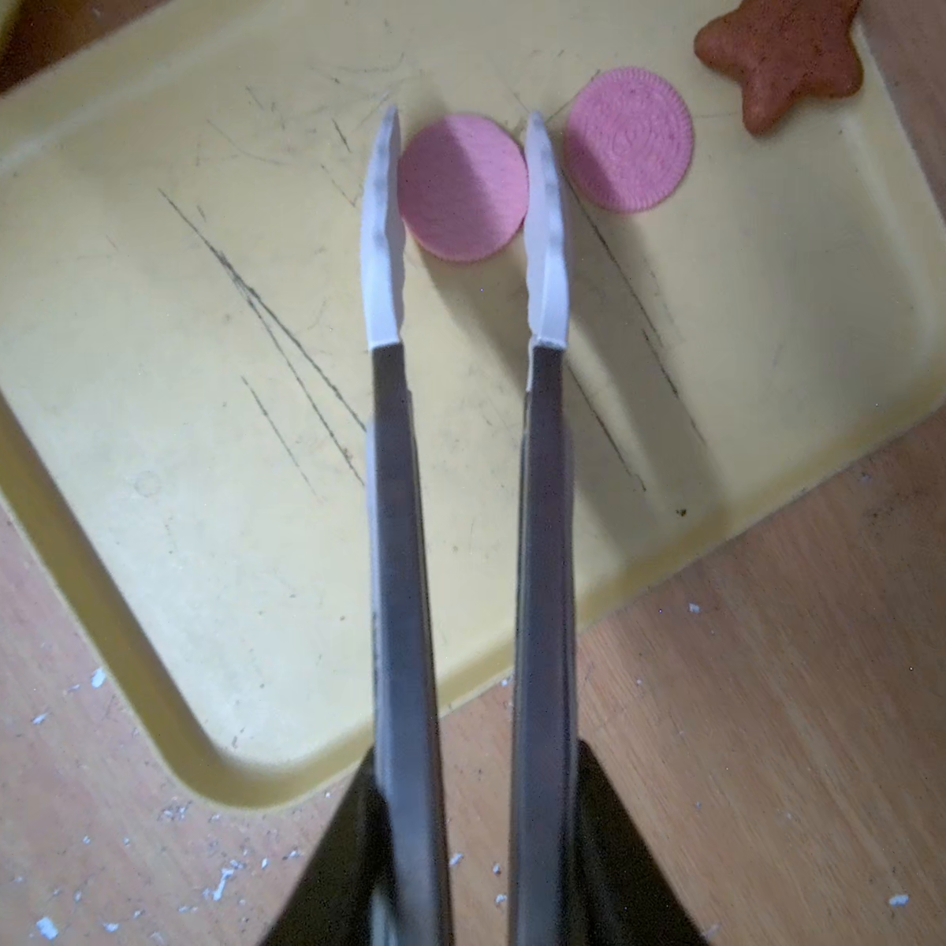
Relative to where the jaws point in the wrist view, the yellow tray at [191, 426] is 2.1 cm up.
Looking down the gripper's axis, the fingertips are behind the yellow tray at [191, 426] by 9.8 cm.
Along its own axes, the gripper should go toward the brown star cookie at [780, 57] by 9.8 cm to the right and 12.1 cm up.
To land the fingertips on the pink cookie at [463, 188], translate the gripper 0.2 cm to the left, 8.7 cm up and 12.5 cm forward.
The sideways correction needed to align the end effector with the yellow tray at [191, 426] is 9.2 cm to the left.
